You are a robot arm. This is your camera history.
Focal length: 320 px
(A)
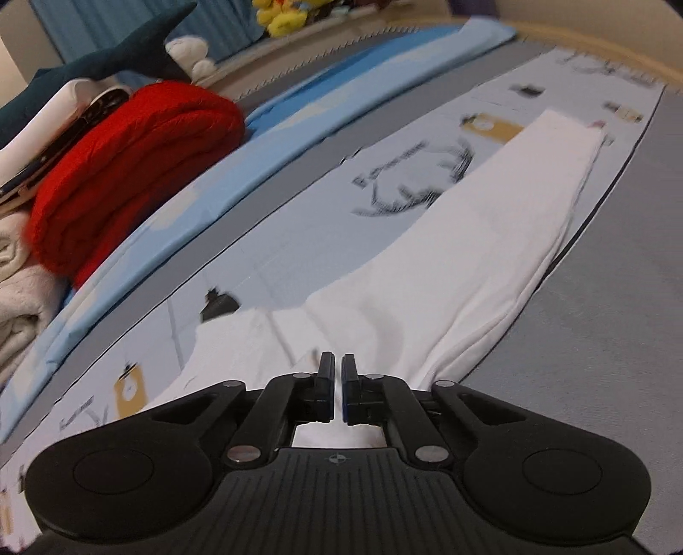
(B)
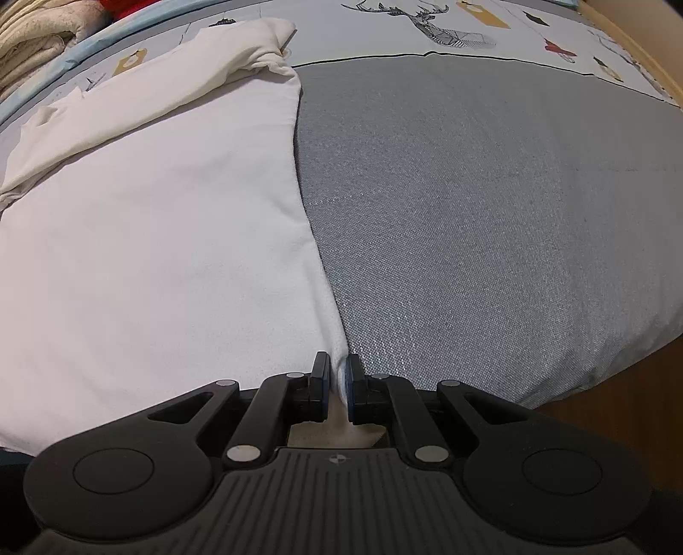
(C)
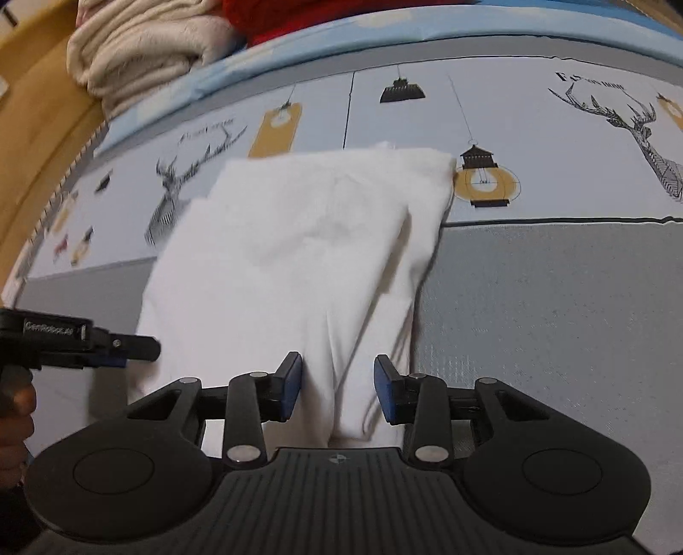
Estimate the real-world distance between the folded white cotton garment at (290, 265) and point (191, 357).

Somewhere around 8.8 cm.

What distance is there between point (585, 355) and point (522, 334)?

Somewhere around 5.1 cm.

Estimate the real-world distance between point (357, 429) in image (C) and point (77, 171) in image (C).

About 105.5 cm, straight-line.

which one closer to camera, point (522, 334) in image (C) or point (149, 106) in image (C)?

The closer one is point (522, 334) in image (C).

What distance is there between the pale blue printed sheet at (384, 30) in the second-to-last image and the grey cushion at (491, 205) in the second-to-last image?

roughly 30.3 cm

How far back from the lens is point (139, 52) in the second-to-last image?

About 35.9 cm.

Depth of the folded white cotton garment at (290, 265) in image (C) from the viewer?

19.8 cm.

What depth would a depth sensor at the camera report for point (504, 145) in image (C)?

Roughly 26.0 cm from the viewpoint.

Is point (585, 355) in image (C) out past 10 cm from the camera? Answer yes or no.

Yes.

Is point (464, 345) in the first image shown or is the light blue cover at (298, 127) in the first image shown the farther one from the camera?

Looks like the light blue cover at (298, 127) in the first image shown.

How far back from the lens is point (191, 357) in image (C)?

I'd say 18.7 cm.

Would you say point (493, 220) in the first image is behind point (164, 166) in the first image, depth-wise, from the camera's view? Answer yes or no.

No.

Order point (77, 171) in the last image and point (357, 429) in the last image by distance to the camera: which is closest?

Point (357, 429) in the last image.

